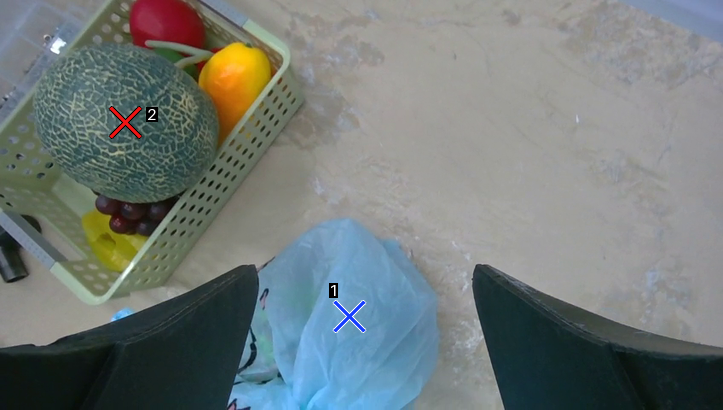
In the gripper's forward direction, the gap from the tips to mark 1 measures 4.1 centimetres.
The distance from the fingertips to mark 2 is 19.7 centimetres.
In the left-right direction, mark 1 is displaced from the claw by 1.1 centimetres left.
